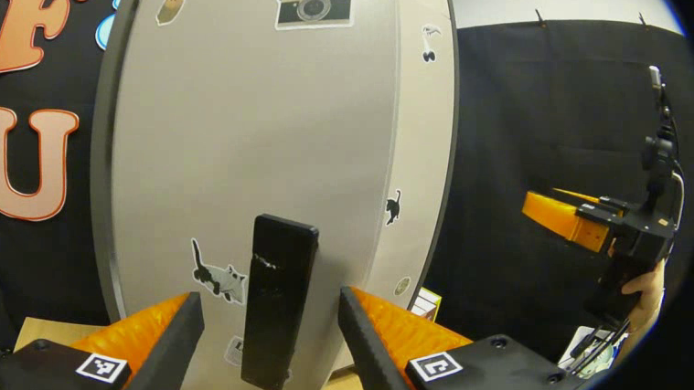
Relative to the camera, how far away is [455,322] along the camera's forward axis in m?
1.085

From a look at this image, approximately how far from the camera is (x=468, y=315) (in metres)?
1.076

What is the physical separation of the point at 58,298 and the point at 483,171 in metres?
1.413

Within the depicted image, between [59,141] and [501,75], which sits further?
[501,75]

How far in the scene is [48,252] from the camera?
41.0 cm

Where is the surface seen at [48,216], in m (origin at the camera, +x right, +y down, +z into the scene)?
(-0.656, 0.091, 0.403)

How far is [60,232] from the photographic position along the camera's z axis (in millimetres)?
430

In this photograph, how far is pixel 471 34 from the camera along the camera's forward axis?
0.911 metres

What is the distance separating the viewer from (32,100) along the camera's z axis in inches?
12.22

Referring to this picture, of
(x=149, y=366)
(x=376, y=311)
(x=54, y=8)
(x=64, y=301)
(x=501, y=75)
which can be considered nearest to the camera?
(x=149, y=366)

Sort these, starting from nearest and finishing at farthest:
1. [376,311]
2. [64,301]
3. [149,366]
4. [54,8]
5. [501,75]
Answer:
[149,366]
[376,311]
[54,8]
[64,301]
[501,75]

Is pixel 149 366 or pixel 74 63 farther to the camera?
pixel 74 63

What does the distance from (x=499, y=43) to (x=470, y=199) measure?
71.2 cm

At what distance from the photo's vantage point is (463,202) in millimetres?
1001

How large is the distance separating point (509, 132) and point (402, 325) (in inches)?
44.56

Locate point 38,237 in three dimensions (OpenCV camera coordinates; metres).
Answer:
(-0.691, 0.156, 0.388)

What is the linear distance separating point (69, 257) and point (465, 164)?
1.228 m

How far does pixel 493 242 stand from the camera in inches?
42.19

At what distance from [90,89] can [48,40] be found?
194 mm

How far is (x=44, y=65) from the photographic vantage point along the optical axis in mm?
304

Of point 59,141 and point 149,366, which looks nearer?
point 149,366

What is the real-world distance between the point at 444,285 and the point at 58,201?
125.9 cm

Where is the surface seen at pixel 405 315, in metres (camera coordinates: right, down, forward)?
(0.030, 0.064, 0.126)
